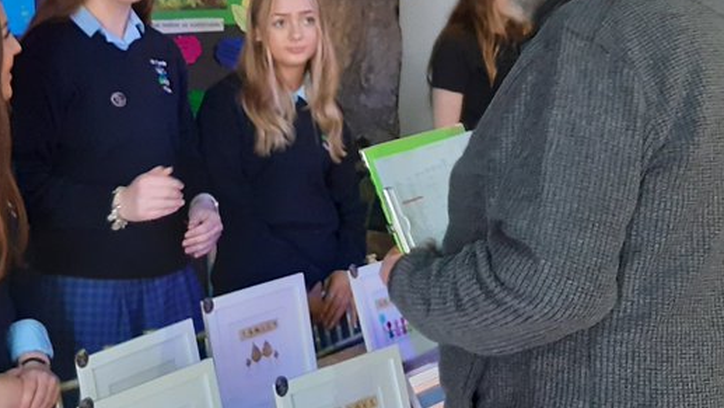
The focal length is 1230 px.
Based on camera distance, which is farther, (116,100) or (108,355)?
(116,100)

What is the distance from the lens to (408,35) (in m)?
5.21

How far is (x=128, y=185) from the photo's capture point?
241cm

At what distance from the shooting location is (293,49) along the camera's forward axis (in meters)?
2.67

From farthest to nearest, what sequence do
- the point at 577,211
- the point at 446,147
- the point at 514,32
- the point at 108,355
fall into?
the point at 514,32 > the point at 446,147 > the point at 108,355 > the point at 577,211

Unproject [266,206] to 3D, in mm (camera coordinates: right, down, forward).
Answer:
(-213, 5, 2738)

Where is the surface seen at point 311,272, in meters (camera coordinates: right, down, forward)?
(-0.11, 0.15, 2.79)

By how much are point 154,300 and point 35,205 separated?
13.3 inches

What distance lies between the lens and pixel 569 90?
4.05 ft

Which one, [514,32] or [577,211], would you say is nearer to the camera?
[577,211]

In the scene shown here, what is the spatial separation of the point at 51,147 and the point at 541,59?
1396 millimetres

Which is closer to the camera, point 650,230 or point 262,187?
point 650,230

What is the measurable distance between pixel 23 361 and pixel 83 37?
2.25ft

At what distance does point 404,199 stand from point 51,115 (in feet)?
2.84

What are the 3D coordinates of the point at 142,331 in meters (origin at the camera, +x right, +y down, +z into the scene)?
(-0.45, 0.26, 2.52)

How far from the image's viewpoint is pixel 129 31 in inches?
97.5

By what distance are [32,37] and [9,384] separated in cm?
79

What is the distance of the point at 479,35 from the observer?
11.2 feet

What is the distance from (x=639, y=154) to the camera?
4.05 feet

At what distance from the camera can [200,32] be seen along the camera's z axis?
3.58m

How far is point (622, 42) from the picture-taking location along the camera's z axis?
124 cm

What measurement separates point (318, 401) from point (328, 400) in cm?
2

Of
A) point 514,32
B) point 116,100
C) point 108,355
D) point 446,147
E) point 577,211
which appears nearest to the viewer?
point 577,211
